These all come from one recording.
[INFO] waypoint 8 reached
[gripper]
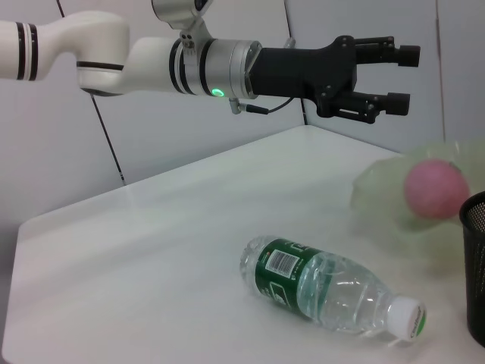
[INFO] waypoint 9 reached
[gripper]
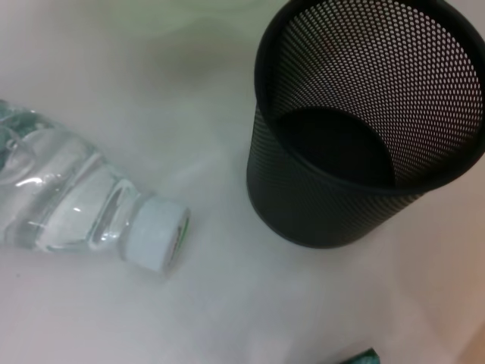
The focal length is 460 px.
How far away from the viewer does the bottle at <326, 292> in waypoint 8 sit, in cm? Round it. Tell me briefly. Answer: 39 centimeters from the camera.
